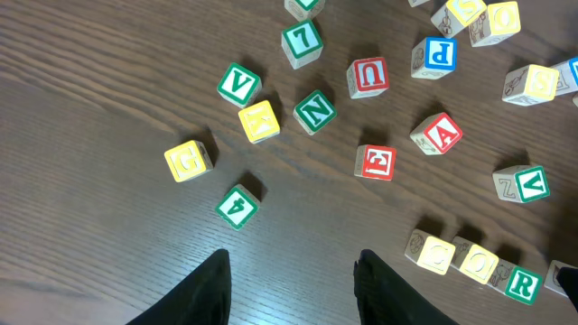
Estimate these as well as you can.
The width across the green block at pixel column 522, row 289 works out to 2.9 centimeters.
The green block at pixel column 522, row 289 sits 27.6 centimeters from the camera.
